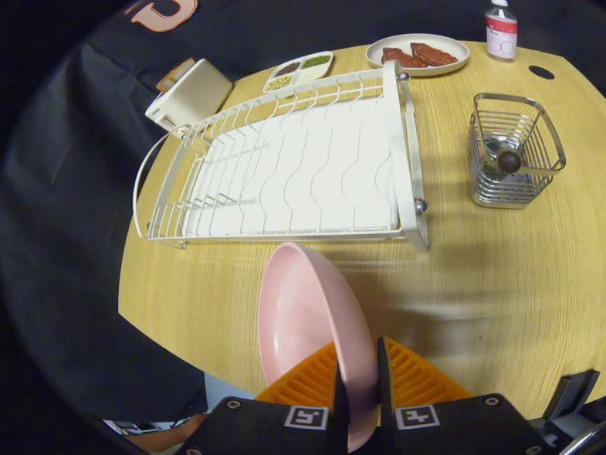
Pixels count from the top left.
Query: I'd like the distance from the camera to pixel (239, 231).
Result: Around 13.2 inches.
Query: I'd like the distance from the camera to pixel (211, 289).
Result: Around 13.2 inches.
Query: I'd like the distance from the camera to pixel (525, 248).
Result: Around 6.8 inches.
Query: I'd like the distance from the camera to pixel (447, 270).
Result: Around 8.1 inches.
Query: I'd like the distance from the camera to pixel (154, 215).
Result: Around 13.9 inches.
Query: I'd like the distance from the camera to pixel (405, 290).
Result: Around 8.6 inches.
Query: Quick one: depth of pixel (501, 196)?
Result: Around 6.9 inches.
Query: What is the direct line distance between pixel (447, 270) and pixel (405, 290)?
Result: Around 1.8 inches.
